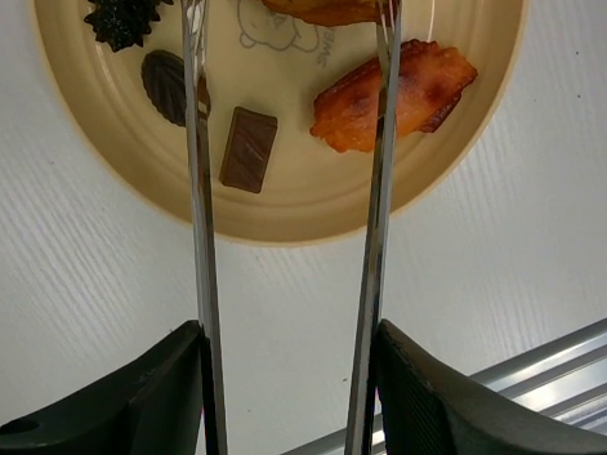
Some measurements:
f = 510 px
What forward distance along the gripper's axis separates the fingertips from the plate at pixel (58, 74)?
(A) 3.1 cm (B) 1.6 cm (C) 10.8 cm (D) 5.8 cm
C

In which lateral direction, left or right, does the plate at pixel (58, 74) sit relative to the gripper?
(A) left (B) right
A

